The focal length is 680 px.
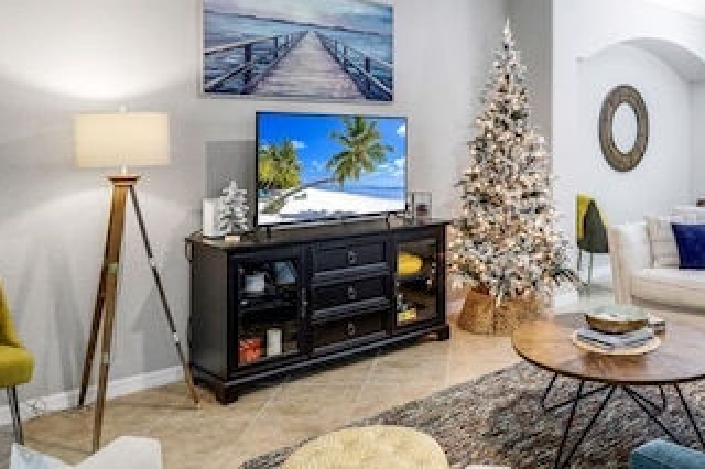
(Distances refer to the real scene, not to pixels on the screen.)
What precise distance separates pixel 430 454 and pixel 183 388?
2291 mm

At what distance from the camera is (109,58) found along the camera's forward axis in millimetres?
3885

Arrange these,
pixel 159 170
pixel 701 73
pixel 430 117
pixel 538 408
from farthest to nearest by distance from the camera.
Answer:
pixel 701 73 → pixel 430 117 → pixel 159 170 → pixel 538 408

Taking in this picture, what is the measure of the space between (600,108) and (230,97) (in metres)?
3.92

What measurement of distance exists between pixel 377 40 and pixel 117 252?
2261 mm

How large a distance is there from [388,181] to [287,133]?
83 cm

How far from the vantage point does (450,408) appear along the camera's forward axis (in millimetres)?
3586

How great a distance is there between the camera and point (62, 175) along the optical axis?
3835mm

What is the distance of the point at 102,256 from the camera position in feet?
13.2

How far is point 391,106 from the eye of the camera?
4924 mm

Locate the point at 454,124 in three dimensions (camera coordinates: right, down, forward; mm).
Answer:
(819, -875, 5265)

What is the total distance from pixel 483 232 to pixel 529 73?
1.48 metres

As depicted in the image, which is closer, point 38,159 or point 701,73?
point 38,159

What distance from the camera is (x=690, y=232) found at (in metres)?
4.37

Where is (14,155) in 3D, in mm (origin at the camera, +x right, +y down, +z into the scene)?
(-1624, -418, 3707)

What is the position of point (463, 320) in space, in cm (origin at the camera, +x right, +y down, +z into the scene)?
(85, 63, 508)

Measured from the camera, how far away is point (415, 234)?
4547mm

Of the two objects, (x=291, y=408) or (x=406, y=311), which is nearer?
(x=291, y=408)

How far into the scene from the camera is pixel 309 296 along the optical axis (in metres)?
4.15

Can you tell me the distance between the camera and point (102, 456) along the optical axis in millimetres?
1753

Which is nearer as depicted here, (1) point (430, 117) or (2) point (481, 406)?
(2) point (481, 406)

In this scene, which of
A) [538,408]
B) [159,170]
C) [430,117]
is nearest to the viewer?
[538,408]

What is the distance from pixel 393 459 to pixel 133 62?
274cm
